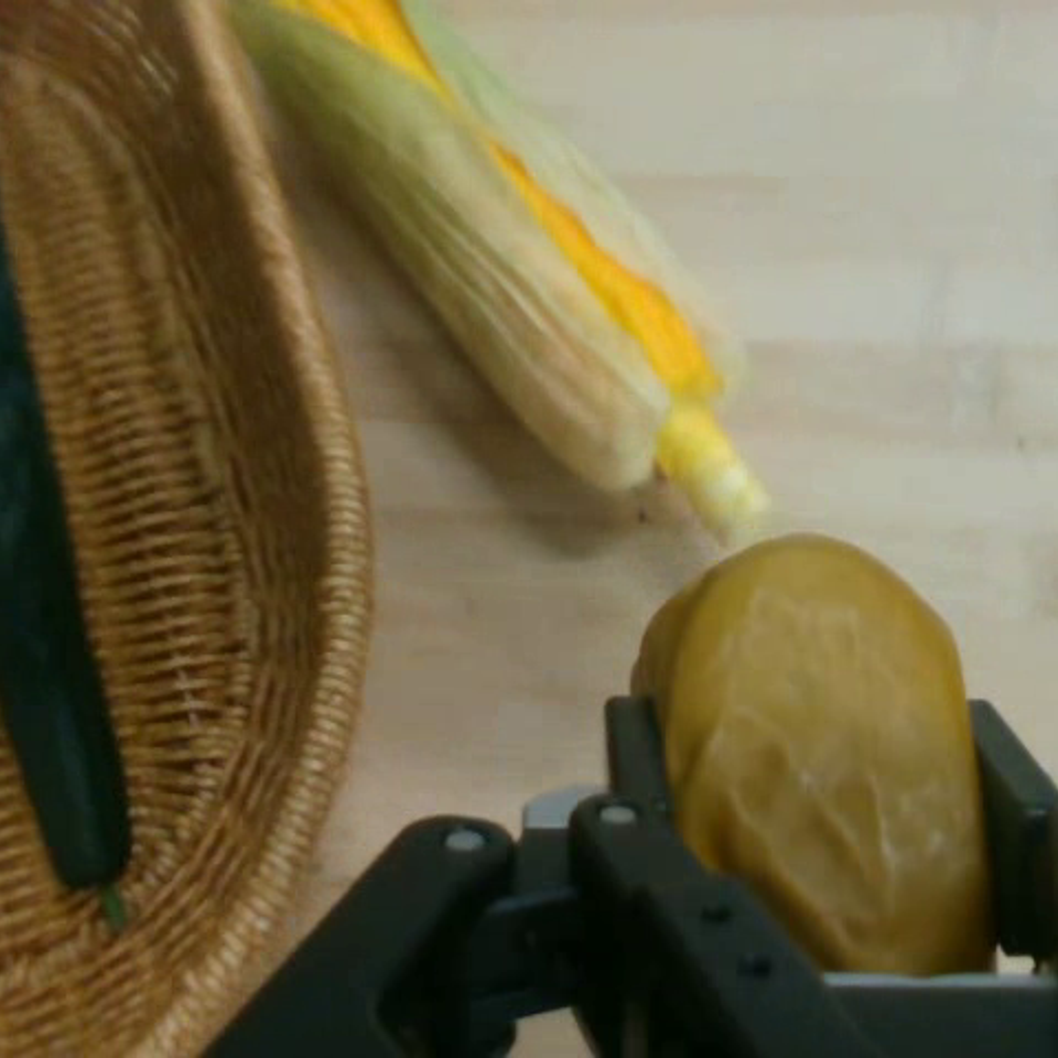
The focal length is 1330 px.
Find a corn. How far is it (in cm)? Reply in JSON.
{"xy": [565, 298], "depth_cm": 30.9}
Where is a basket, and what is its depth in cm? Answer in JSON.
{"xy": [184, 358], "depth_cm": 35.4}
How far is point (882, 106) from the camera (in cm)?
35.7
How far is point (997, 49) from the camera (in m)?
0.357
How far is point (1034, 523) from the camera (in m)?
0.327
